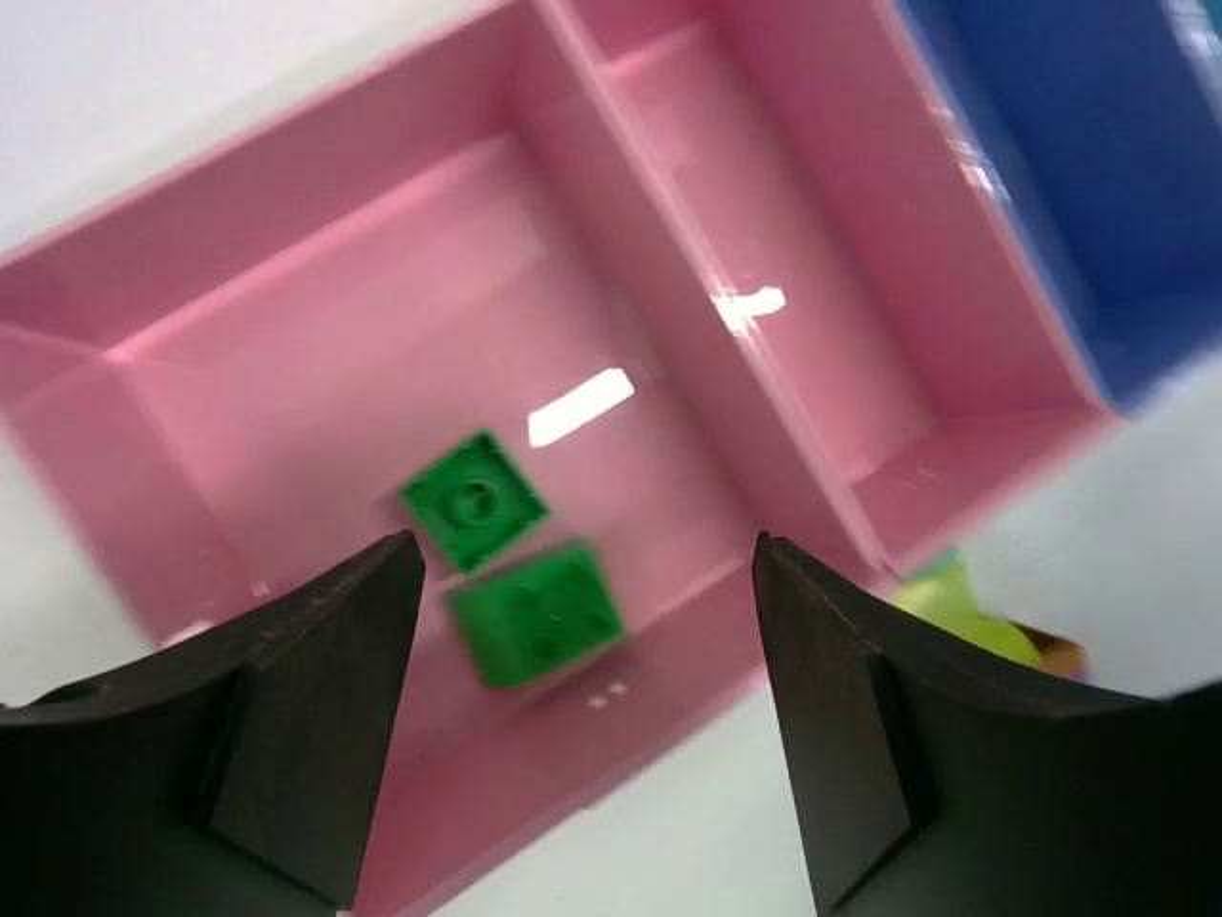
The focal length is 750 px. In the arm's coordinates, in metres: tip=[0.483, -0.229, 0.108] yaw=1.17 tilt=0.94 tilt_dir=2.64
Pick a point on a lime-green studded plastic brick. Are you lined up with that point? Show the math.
Lime-green studded plastic brick: at (531, 619)
Where the gripper would land, going straight down: (557, 535)
Error right in the picture: about -0.009 m
Error up in the picture: about -0.025 m
Picture right, in the arm's axes = (cos(yaw), sin(yaw)) = (cos(1.17), sin(1.17)) = (0.390, 0.921)
Picture up, in the arm's axes = (-sin(yaw), cos(yaw)) = (-0.921, 0.390)
Move = error right * picture right + error up * picture up = -0.009 * (0.390, 0.921) + (-0.025) * (-0.921, 0.390) = (0.020, -0.018) m
New position = tip + move = (0.483, -0.229) + (0.020, -0.018) = (0.503, -0.247) m
Length of the move = sqrt(0.020^2 + (-0.018)^2) = 0.027 m
Lined up (within 0.02 m)? 0.027 >= 0.02, so no
